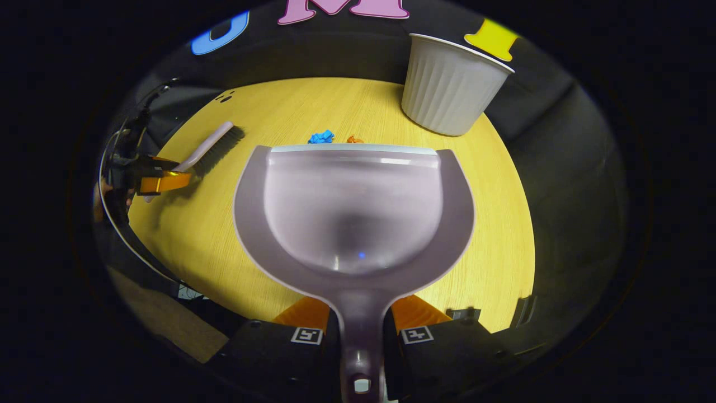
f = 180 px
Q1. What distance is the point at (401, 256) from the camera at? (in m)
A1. 0.159 meters.

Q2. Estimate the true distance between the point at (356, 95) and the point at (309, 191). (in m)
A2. 0.380 meters.

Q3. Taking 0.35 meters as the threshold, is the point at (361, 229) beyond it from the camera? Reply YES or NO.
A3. NO.

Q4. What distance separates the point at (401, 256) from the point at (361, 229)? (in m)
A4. 0.048 meters.

